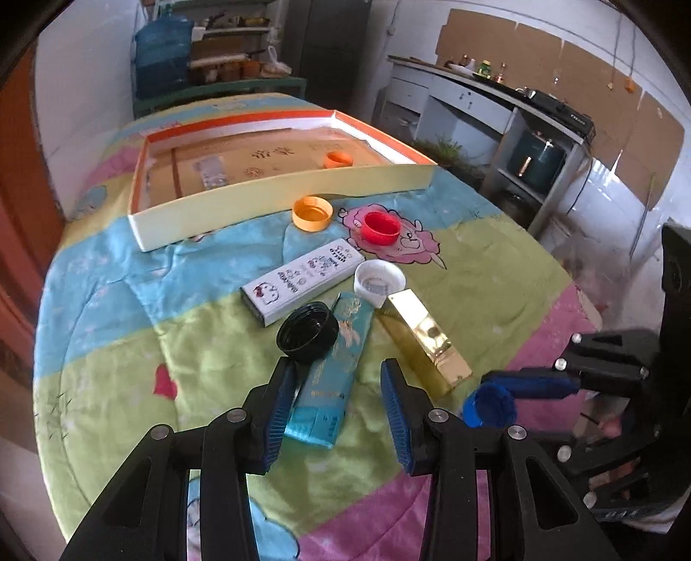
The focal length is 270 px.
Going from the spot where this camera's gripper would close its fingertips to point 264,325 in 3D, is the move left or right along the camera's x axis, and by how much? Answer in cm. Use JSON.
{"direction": "left", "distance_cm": 3.9}

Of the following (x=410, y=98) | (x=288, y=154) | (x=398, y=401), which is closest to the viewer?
(x=398, y=401)

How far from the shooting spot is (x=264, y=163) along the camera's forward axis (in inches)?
9.79

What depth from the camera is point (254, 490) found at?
8.4 centimetres

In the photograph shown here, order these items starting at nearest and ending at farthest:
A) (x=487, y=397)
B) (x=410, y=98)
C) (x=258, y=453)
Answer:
(x=258, y=453), (x=487, y=397), (x=410, y=98)

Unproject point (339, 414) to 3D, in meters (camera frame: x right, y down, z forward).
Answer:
(0.000, 0.051, 0.107)

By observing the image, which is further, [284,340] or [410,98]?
[410,98]

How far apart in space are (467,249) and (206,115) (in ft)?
1.819

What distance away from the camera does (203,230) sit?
17.3 centimetres

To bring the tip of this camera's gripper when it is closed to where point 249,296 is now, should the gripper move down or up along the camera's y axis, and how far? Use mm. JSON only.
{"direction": "up", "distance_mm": 34}

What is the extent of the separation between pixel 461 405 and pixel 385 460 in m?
0.052

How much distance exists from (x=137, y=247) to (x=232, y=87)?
3.754 feet

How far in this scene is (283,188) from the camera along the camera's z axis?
0.608ft

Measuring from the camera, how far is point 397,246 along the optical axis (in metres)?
0.200

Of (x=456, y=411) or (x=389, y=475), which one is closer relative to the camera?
(x=389, y=475)

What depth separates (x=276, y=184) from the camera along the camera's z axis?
18.0cm

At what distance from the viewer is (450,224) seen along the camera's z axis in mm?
239

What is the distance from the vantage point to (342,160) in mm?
273

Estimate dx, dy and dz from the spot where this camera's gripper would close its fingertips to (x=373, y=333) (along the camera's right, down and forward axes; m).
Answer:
(0.018, -0.014, 0.014)

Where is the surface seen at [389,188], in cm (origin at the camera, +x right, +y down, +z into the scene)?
(4.9, -10.7, 24.9)

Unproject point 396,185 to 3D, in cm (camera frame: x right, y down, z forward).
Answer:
(5.7, -11.2, 25.1)

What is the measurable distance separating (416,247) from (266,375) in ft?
0.482

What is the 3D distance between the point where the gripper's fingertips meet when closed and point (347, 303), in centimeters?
3.4

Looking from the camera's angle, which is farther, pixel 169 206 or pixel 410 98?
pixel 410 98

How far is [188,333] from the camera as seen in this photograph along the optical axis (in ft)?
0.406

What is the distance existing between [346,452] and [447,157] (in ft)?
4.950

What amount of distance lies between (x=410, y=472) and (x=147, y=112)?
146.4 cm
